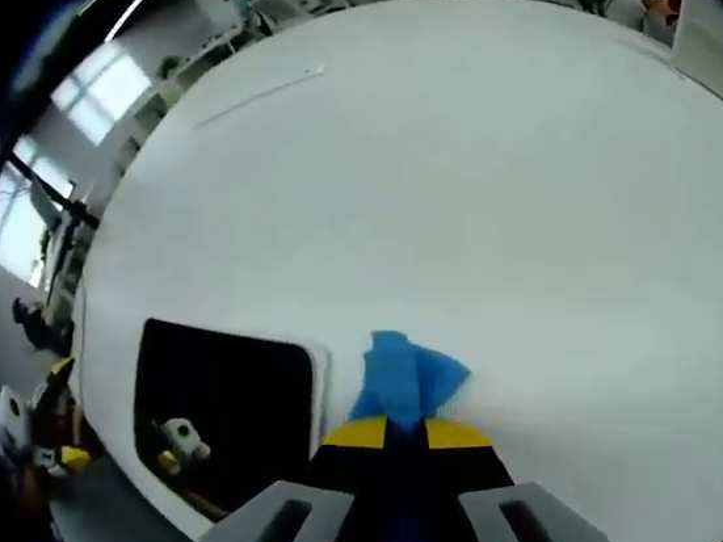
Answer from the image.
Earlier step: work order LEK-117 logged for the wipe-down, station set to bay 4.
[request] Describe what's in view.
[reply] A gripper with yellow-and-black fingertips is at a piece of blue fabric on a white table, next to a dark glossy panel with a white edge, with bright windows in the background.
[request] Is the spot at pixel (537,480) more distant from the camera than 0.2 meters?
[reply] no
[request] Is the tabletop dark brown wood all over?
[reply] No, it's white.
[request] which is nearer, the cloth at (403,379) or the spot at pixel (200,112)
[reply] the cloth at (403,379)
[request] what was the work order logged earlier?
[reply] LEK-117
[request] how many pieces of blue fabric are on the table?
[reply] One
